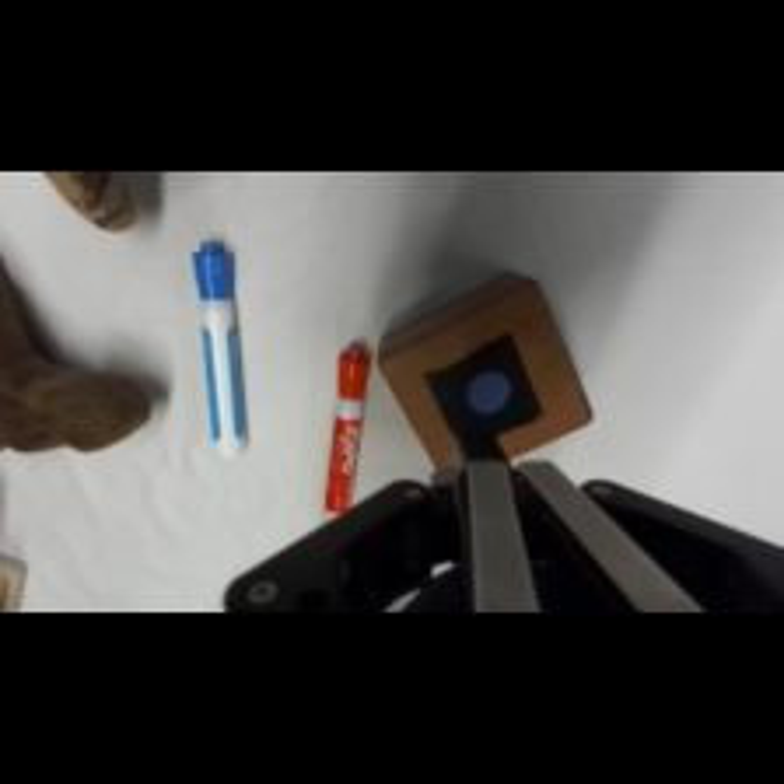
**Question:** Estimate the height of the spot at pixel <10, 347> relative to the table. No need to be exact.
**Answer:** about 29 mm

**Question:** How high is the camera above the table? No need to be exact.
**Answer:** about 240 mm

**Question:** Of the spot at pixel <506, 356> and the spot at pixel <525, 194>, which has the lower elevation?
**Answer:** the spot at pixel <525, 194>

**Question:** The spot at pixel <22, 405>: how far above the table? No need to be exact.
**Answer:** about 49 mm

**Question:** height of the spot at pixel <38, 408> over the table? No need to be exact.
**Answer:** about 52 mm

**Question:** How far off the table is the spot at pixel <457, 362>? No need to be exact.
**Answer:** about 42 mm

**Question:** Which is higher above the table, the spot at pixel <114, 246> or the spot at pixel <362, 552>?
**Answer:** the spot at pixel <362, 552>

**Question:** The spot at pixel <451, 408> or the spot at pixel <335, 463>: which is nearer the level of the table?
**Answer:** the spot at pixel <335, 463>

